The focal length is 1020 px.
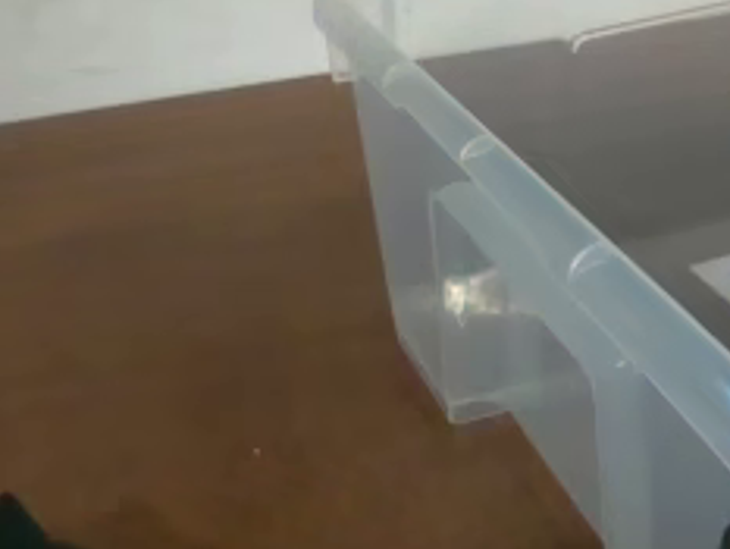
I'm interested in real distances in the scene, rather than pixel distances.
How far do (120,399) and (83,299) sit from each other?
0.074 m

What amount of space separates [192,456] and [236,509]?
30 millimetres

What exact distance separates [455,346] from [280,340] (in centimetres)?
9.1

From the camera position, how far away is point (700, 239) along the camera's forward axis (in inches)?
16.27

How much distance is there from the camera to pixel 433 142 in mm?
268

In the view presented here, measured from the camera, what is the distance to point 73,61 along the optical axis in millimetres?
597

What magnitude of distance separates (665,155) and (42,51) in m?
0.373

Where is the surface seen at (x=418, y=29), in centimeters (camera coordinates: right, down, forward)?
(1.7, -8.3, 34.6)

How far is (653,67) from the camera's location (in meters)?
0.377

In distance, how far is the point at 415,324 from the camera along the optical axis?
37.3 cm

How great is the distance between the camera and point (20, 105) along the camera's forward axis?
0.605 meters

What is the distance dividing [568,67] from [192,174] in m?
0.229

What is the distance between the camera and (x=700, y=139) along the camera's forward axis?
39.8 cm

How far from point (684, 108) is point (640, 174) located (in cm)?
2.9

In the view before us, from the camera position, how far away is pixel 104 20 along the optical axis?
23.15 inches

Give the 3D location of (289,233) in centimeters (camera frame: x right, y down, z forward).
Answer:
(-3.6, -1.9, 47.2)

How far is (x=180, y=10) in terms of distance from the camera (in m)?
0.593

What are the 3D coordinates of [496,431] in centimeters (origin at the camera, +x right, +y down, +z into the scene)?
(4.3, 5.3, 35.8)
